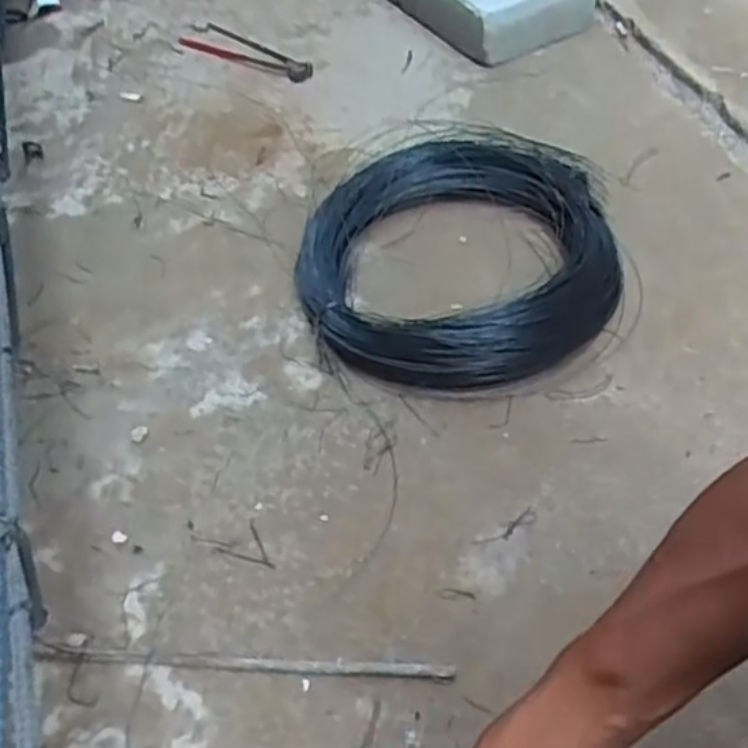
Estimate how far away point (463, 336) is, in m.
0.780
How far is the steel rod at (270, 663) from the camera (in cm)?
58.4
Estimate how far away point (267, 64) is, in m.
1.133
